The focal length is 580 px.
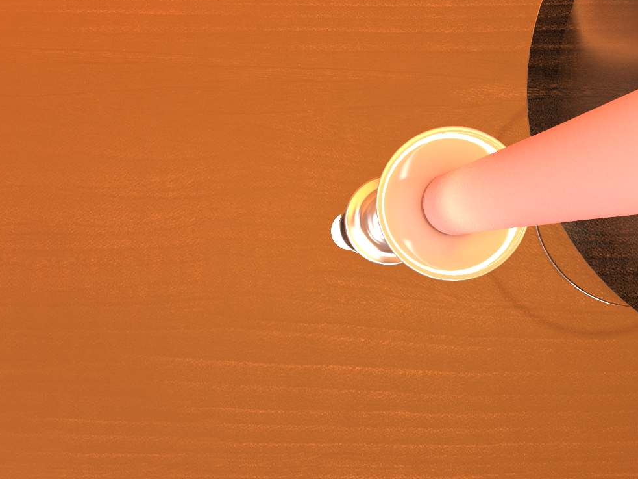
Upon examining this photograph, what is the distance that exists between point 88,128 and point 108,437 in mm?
152

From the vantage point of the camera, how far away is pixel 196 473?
282 millimetres

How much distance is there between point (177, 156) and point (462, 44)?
150 mm

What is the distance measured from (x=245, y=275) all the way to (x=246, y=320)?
22 millimetres

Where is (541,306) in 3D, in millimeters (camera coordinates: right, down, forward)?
(109, 33, 282)

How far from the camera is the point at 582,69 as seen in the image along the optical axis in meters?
0.28

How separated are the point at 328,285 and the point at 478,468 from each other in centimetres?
12

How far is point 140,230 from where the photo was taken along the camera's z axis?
282 mm

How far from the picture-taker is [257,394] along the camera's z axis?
281mm

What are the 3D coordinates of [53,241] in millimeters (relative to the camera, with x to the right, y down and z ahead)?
(-130, 1, 281)

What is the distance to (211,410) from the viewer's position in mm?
282

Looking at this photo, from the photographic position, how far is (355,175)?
0.28m

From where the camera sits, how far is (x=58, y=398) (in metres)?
0.28

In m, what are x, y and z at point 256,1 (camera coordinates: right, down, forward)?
(-0.03, -0.12, 0.28)

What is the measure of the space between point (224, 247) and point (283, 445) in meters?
0.10

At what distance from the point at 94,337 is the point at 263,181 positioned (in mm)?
113

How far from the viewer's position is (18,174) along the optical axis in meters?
0.28

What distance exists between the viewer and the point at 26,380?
0.92 feet
